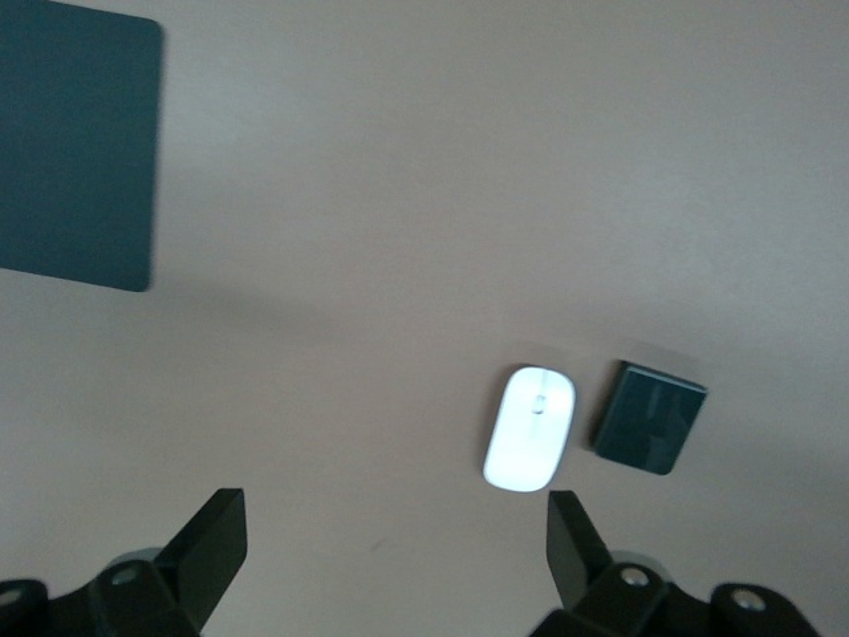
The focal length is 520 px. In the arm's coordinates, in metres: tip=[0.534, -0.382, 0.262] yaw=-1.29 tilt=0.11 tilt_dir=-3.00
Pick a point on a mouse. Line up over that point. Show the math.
Mouse: pixel (537, 404)
Spot straight below the gripper: (420, 337)
Offset right in the picture ≈ 0.094 m
Offset up in the picture ≈ -0.051 m
Picture right, in the arm's axes = (cos(yaw), sin(yaw)) = (cos(-1.29), sin(-1.29)) = (0.277, -0.961)
Picture up, in the arm's axes = (-sin(yaw), cos(yaw)) = (0.961, 0.277)
Move = offset right × picture right + offset up × picture up = 0.094 × (0.277, -0.961) + (-0.051) × (0.961, 0.277) = (-0.023, -0.104) m
Target = tip + move = (0.534, -0.382) + (-0.023, -0.104) = (0.511, -0.486) m
Length of the move = √((-0.023)² + (-0.104)²) = 0.107 m
Lined up before the move (within 0.02 m)? 0.107 ≥ 0.02, so no
